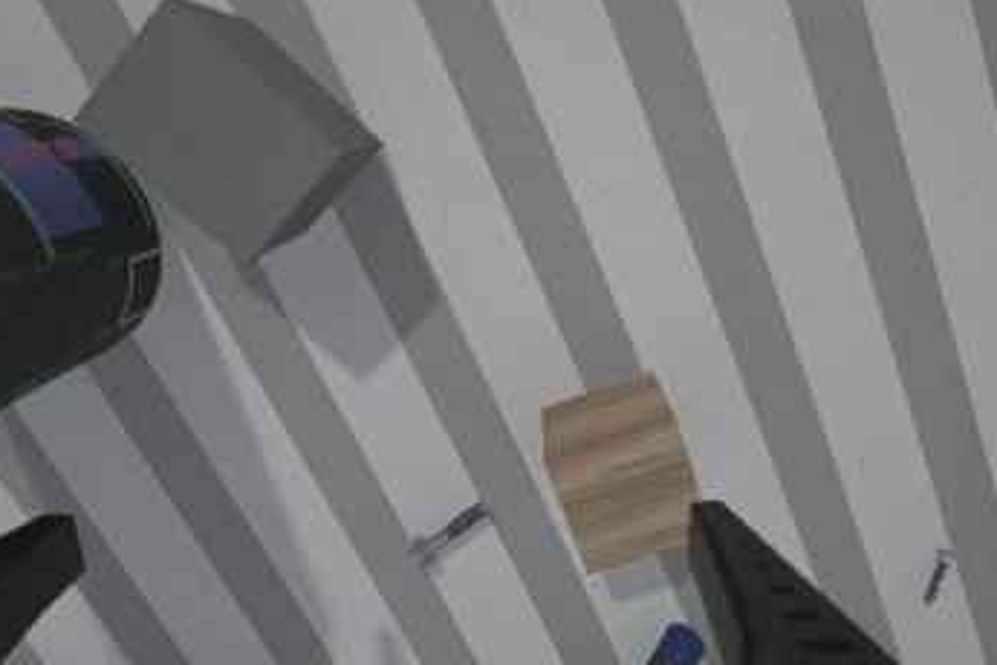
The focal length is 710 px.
Operator: Which way should you move, and how far in each direction, so you point directly at the block @ (226, 128)?
a: 0.037 metres to the right; 0.060 metres down
b: 0.037 metres to the right; 0.060 metres up
c: 0.037 metres to the left; 0.060 metres up
d: 0.037 metres to the left; 0.060 metres down
Robot: c
Operator: Along the gripper's pointing direction, how far is the fingertip plane from the bolt @ (443, 536)?
a: 0.084 metres
b: 0.039 metres
Robot: a
Operator: lateral/vertical alignment correction for the bolt @ (940, 573)
a: 0.147 metres to the right; 0.072 metres up
b: 0.147 metres to the left; 0.072 metres up
c: 0.147 metres to the left; 0.072 metres down
d: 0.147 metres to the right; 0.072 metres down
Robot: d
Operator: What's the depth of the bolt @ (940, 573) in this frame?
a: 0.057 metres
b: 0.029 metres
c: 0.111 metres
d: 0.217 metres
Robot: d
